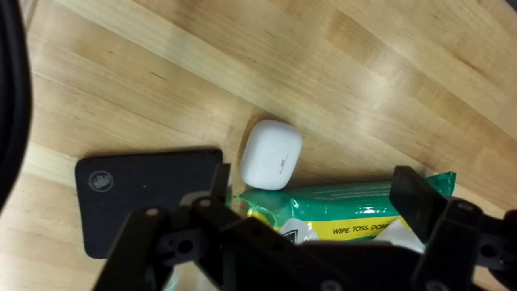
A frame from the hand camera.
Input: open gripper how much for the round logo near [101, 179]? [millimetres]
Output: 18 millimetres
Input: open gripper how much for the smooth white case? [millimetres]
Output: 47 millimetres
